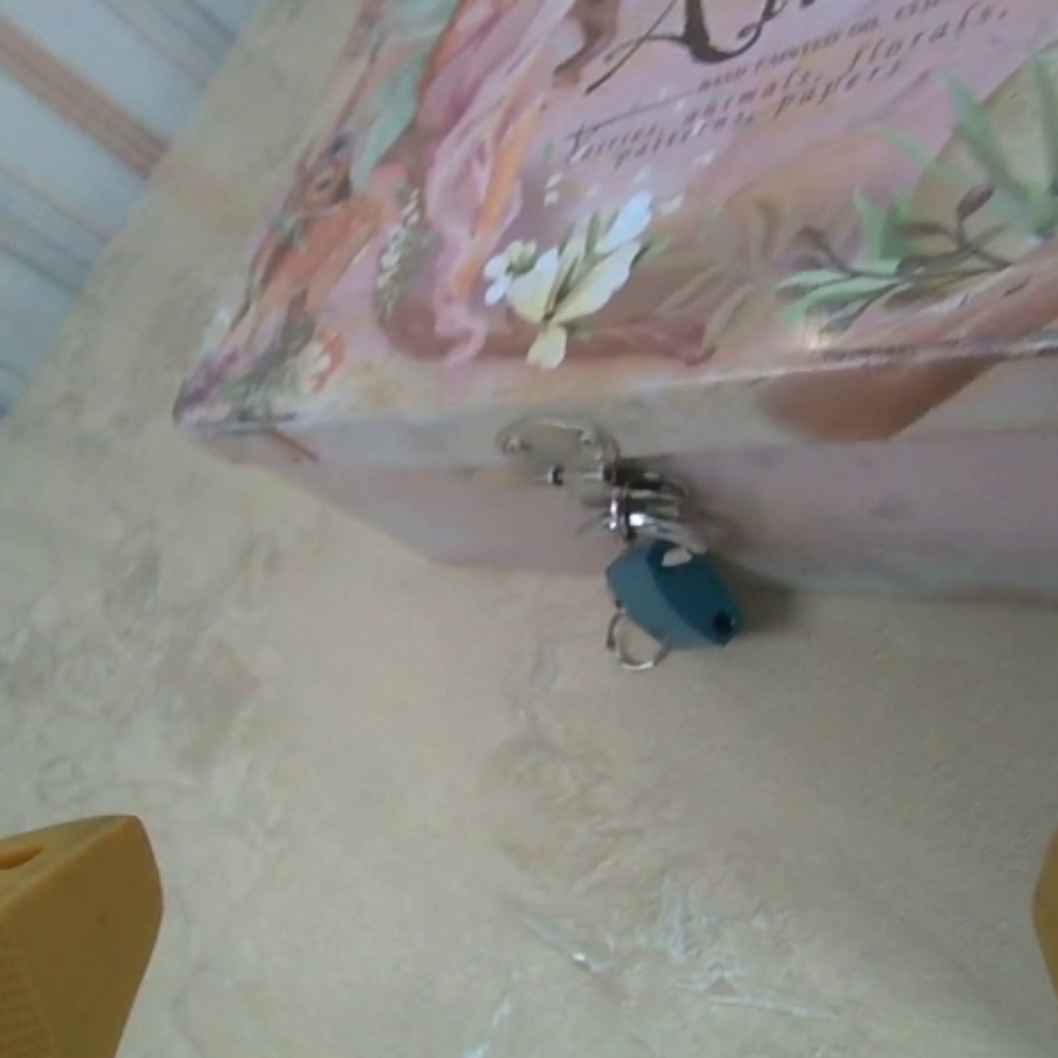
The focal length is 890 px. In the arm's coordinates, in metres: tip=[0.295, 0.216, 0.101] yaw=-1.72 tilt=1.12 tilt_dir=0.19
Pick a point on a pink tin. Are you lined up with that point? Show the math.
Pink tin: at (821, 207)
Spot straight below the gripper: (880, 956)
Offset right in the image ≈ 0.037 m, ignoring height (the point only appears left of the landing spot because of the viewpoint)
Offset up in the image ≈ 0.077 m
Image right, in the arm's axes = (cos(yaw), sin(yaw)) = (cos(-1.72), sin(-1.72)) = (-0.149, -0.989)
Image up, in the arm's axes = (-sin(yaw), cos(yaw)) = (0.989, -0.149)
Move = offset right × image right + offset up × image up = 0.037 × (-0.149, -0.989) + 0.077 × (0.989, -0.149) = (0.071, -0.048) m
New position = tip + move = (0.295, 0.216) + (0.071, -0.048) = (0.366, 0.168) m
Length of the move = √(0.071² + (-0.048)²) = 0.086 m
Lined up (within 0.02 m)? 0.086 ≥ 0.02, so no
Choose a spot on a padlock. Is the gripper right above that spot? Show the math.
Padlock: at (671, 594)
Spot straight below the gripper: (880, 956)
Offset right in the image ≈ -0.020 m
Offset up in the image ≈ 0.064 m
Image right, in the arm's axes = (cos(yaw), sin(yaw)) = (cos(-1.72), sin(-1.72)) = (-0.149, -0.989)
Image up, in the arm's axes = (-sin(yaw), cos(yaw)) = (0.989, -0.149)
Move = offset right × image right + offset up × image up = -0.020 × (-0.149, -0.989) + 0.064 × (0.989, -0.149) = (0.066, 0.010) m
New position = tip + move = (0.295, 0.216) + (0.066, 0.010) = (0.361, 0.226) m
Length of the move = √(0.066² + 0.010²) = 0.067 m
Lined up (within 0.02 m)? 0.067 ≥ 0.02, so no
